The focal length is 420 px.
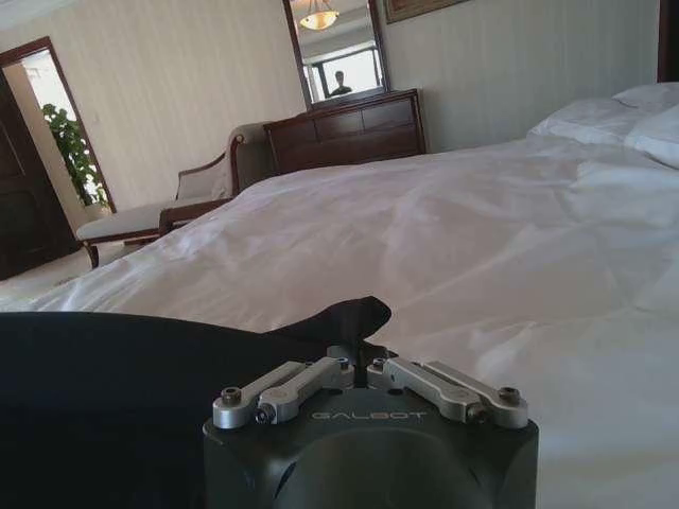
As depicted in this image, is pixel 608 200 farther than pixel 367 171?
No

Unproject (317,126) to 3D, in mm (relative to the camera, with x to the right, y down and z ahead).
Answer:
(-122, -964, 3044)

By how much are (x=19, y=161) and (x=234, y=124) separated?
2.531 m

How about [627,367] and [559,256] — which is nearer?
[627,367]

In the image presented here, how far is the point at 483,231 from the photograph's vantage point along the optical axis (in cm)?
57.2

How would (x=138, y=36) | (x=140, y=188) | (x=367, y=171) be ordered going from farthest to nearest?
(x=140, y=188), (x=138, y=36), (x=367, y=171)

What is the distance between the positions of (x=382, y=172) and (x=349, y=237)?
0.586 metres

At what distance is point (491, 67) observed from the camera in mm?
3042

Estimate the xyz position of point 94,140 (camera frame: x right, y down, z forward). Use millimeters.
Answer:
(-2421, -1190, 4166)

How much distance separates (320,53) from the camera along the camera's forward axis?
10.780 feet

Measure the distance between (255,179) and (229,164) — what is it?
0.987 feet

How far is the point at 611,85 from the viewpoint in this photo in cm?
289.0

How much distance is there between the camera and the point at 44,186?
4.571 m

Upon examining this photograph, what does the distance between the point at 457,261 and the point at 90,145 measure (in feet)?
15.351

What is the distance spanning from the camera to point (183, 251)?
83.3 cm

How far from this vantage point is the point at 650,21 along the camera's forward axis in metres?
2.718

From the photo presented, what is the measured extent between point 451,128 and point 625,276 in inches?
122.95

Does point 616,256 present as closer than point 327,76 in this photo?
Yes

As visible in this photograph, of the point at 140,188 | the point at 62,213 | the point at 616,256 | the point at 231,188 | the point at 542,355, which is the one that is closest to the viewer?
the point at 542,355

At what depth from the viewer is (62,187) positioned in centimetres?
474.7

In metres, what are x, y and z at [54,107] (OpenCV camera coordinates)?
(-2.948, -1.588, 4.334)

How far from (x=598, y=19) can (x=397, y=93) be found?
4.737 ft

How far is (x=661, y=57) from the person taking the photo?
2.698m
